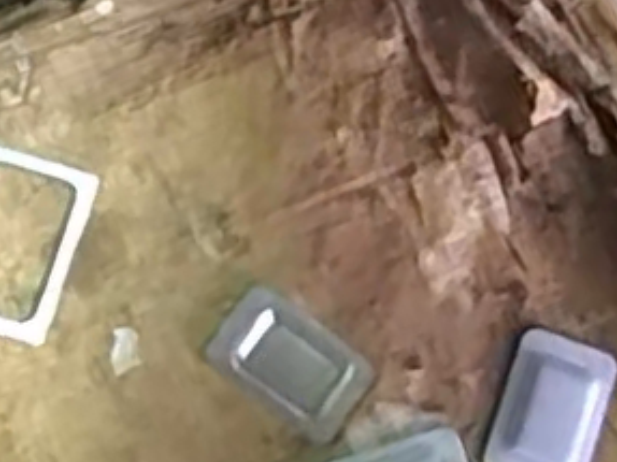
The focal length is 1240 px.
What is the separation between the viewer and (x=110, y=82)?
0.342 m

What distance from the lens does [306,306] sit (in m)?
0.332

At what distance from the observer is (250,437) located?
0.325 m

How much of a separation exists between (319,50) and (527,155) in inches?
2.52

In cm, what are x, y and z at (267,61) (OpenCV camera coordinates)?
(-1.1, -4.7, 34.3)

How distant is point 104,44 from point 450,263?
4.46 inches

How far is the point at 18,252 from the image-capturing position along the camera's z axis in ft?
1.092

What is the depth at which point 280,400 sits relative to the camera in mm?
326

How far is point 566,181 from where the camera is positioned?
13.29 inches

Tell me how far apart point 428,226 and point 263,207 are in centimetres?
4.5

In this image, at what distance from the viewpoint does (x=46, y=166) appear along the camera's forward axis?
33.6 centimetres

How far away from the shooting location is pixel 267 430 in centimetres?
32.6

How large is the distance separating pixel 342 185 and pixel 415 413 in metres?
0.064

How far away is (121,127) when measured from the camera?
34.0cm

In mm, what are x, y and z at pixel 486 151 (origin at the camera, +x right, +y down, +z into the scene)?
(49, -22, 339)

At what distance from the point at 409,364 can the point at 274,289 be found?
0.135 ft

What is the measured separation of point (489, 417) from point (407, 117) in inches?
3.31

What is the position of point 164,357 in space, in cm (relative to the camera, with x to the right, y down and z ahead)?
(-3.8, 3.4, 32.8)
